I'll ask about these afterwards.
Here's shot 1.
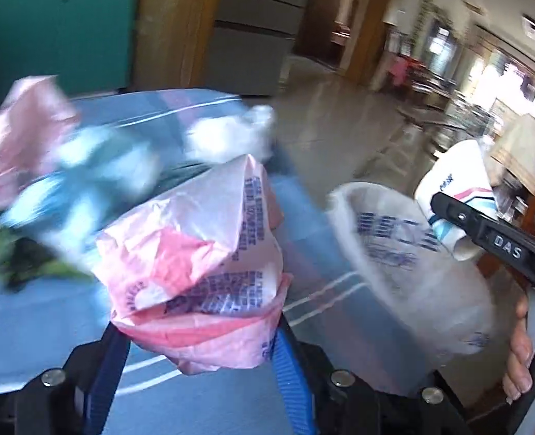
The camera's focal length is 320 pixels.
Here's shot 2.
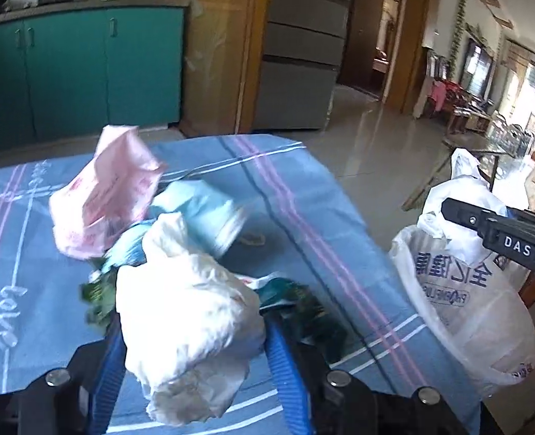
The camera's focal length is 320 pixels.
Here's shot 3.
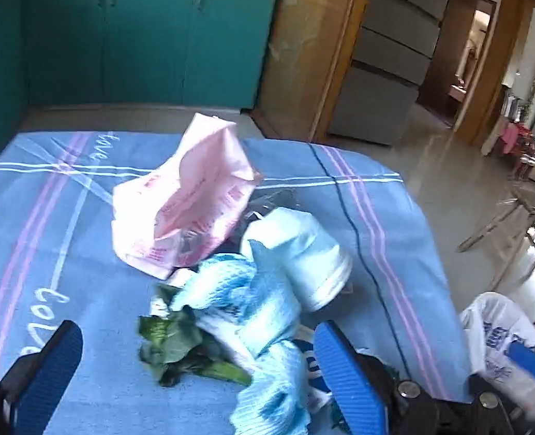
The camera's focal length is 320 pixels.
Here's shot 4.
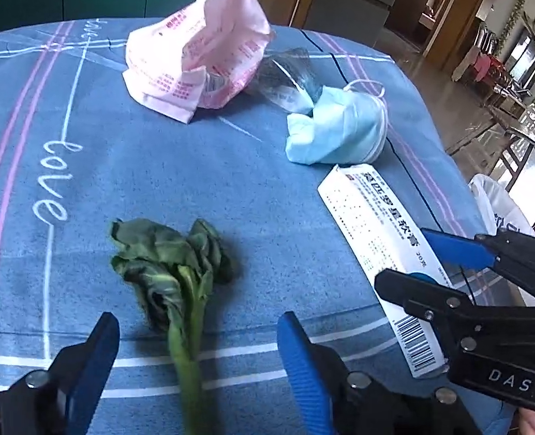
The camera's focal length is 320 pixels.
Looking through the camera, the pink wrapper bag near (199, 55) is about 0.206 m away.
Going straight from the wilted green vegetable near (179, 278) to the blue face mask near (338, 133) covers 0.140 m.
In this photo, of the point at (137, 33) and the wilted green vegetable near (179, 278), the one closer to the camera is the wilted green vegetable near (179, 278).
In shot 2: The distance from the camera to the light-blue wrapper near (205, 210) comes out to 0.254 m.
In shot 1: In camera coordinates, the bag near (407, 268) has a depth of 0.502 m.
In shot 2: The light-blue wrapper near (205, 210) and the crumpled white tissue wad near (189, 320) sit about 0.168 m from each other.
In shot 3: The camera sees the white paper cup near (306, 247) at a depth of 0.210 m.
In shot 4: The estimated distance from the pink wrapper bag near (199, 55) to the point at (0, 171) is 0.158 m.
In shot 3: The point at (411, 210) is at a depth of 0.380 m.
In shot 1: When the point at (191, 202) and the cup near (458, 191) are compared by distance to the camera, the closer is the point at (191, 202).
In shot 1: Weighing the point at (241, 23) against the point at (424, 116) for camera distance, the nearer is the point at (424, 116).
